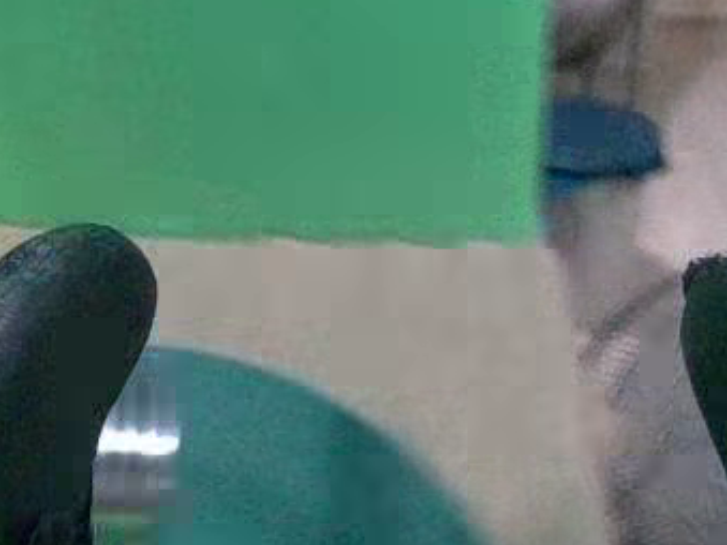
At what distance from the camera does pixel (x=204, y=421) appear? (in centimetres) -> about 25.1 centimeters
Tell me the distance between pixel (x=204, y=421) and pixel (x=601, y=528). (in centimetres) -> about 11.4 centimeters
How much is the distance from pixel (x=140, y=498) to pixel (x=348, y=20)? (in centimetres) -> about 17.8 centimeters
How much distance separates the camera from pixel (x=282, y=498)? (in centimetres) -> about 23.5 centimeters
